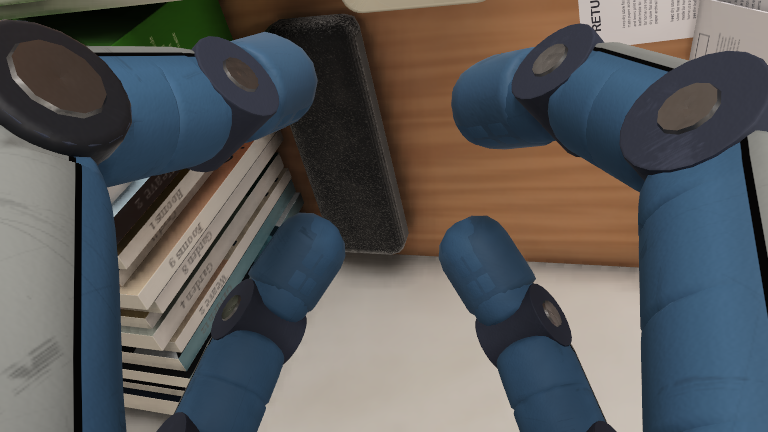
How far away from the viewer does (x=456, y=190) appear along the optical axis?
708 millimetres

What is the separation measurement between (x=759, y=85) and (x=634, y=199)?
62.5 cm

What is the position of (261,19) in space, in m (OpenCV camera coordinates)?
(-0.127, -0.203, 0.629)

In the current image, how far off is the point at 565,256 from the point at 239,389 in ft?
2.13

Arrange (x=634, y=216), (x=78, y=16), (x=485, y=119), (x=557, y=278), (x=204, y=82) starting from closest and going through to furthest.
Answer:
1. (x=204, y=82)
2. (x=485, y=119)
3. (x=78, y=16)
4. (x=634, y=216)
5. (x=557, y=278)

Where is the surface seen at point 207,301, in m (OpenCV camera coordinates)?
(-0.178, 0.086, 0.612)

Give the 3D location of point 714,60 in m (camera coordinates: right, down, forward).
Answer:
(0.039, -0.018, 0.072)

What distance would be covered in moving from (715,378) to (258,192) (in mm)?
678

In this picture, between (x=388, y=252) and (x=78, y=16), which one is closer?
(x=78, y=16)

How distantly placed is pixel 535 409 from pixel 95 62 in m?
0.10

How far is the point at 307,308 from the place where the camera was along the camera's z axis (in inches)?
5.68

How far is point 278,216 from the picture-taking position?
2.434ft

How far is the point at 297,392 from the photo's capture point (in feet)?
2.21

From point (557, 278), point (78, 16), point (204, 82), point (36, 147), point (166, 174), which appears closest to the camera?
point (36, 147)

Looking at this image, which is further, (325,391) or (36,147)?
(325,391)

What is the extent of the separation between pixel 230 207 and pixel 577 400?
1.783 ft

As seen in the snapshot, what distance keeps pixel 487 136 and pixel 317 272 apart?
0.05m

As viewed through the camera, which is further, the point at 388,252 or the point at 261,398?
the point at 388,252

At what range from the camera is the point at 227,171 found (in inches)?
24.71

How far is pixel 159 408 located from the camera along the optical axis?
0.65m

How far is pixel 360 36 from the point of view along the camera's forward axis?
587 millimetres

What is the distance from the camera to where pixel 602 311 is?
67.2cm

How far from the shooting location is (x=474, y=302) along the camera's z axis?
14.2 centimetres
